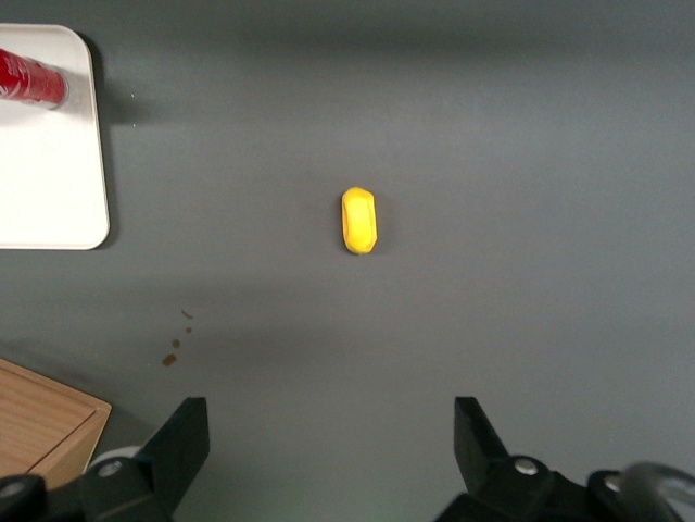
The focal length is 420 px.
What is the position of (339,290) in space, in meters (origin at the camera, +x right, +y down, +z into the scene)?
(-0.018, 0.040, 0.574)

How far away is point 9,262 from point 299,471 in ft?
1.639

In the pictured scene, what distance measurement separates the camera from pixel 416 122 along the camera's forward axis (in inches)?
20.93

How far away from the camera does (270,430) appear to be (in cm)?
61.5

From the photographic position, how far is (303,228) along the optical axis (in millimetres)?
555

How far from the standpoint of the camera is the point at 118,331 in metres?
0.578

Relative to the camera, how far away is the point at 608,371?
0.610 metres

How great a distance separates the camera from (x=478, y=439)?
0.108m

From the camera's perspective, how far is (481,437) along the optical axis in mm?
110

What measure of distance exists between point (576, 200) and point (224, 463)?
62.9 centimetres

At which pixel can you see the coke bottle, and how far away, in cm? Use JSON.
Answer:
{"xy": [30, 78], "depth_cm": 45.2}

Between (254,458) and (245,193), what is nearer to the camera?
(245,193)

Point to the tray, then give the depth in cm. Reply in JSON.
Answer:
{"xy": [54, 184], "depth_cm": 53.3}

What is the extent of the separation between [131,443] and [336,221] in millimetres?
447

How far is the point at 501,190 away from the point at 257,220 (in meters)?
0.323

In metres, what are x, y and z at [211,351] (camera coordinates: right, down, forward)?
(-0.199, 0.127, 0.587)

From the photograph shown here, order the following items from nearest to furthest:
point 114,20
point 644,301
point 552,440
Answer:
point 114,20 → point 644,301 → point 552,440

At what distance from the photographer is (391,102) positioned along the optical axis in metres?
0.526

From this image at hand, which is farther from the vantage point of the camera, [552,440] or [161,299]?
[552,440]
